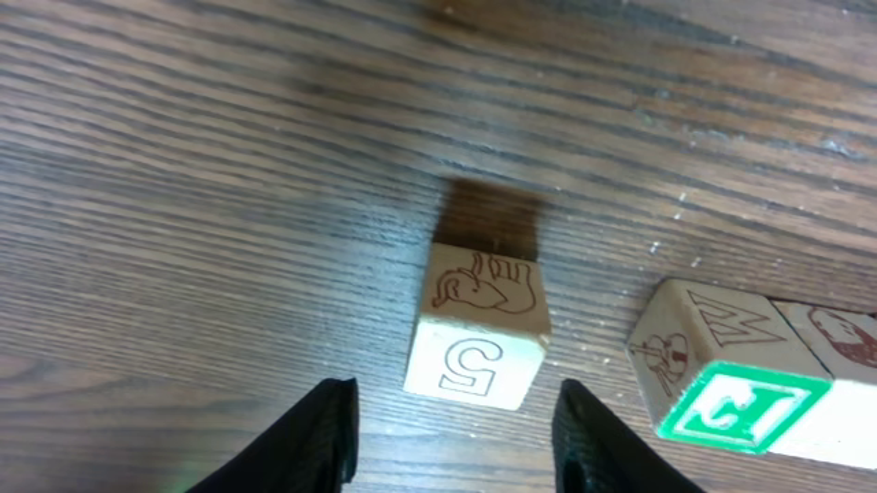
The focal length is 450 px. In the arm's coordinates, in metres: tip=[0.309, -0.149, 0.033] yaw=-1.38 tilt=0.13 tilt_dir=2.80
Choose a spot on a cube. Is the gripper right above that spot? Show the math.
Cube: pixel (483, 330)
Where the gripper would land: (439, 364)
Offset right in the picture ≈ 0.010 m
Offset up in the picture ≈ 0.011 m
Picture right, in the arm's axes = (cos(yaw), sin(yaw)) = (cos(-1.38), sin(-1.38)) = (0.190, -0.982)
Picture up, in the arm's axes = (-sin(yaw), cos(yaw)) = (0.982, 0.190)
Move = offset right × picture right + offset up × picture up = 0.010 × (0.190, -0.982) + 0.011 × (0.982, 0.190) = (0.013, -0.008) m
Goal = tip + move = (0.309, -0.149) + (0.013, -0.008) = (0.322, -0.157) m
Distance to move = √(0.013² + (-0.008)²) = 0.015 m
Lined up (within 0.02 m)? 0.015 < 0.02, so yes
